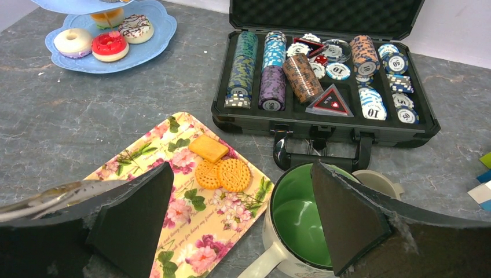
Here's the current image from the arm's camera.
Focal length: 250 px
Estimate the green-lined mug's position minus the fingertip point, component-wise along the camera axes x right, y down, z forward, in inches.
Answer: [2.7, 4.2, 6.7]
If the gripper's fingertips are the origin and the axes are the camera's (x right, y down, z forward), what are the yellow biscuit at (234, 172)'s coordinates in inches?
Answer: [-0.5, 1.1, 7.8]
